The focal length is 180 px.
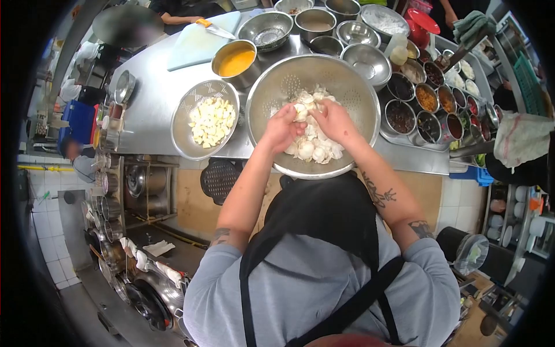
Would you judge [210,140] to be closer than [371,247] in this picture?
No

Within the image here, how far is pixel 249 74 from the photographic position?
55.8cm

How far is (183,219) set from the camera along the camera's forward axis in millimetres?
1507

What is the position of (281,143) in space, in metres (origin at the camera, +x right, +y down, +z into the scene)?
(-0.021, -0.066, 0.419)

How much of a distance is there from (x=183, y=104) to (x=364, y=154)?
0.658m

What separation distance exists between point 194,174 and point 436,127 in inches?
68.87

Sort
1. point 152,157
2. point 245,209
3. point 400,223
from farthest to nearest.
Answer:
1. point 152,157
2. point 245,209
3. point 400,223

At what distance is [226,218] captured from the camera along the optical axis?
0.374 m

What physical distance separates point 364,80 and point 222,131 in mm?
506

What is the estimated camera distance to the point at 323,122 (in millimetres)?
414

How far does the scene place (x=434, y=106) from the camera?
1.513 ft

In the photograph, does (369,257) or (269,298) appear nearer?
(269,298)

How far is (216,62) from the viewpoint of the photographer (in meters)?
0.524

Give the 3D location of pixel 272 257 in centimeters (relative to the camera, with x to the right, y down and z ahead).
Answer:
(-2.5, 12.0, 22.7)

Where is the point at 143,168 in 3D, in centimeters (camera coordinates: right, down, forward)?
(-118.9, -1.9, 106.9)

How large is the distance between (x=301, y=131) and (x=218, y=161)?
0.731 m

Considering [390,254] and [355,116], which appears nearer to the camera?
[390,254]

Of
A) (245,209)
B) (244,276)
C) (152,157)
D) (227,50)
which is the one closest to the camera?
(244,276)

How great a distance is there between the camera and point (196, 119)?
61.3 centimetres

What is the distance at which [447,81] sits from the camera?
1.993 feet

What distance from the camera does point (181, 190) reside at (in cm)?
149.7

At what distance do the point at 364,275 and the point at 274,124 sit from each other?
1.139 ft

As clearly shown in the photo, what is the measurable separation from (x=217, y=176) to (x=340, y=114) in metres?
0.863
